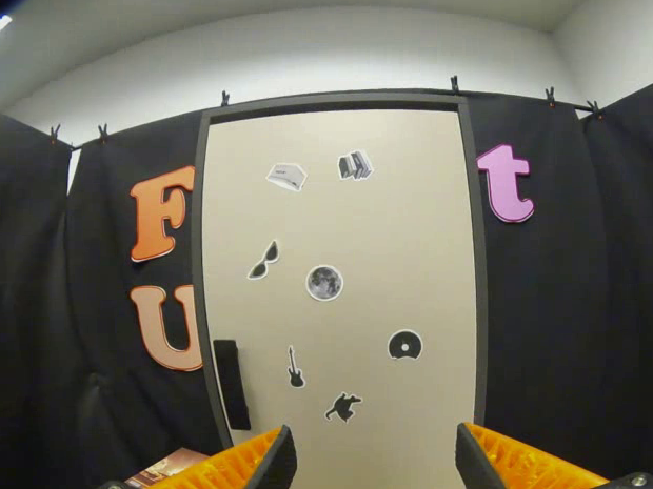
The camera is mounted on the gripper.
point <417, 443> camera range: 39 cm
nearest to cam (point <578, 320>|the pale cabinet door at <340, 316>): the pale cabinet door at <340, 316>
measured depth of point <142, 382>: 101 cm
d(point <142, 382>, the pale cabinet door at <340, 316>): 100 cm
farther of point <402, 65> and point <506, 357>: point <402, 65>
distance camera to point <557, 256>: 100 cm
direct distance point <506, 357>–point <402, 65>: 140 cm
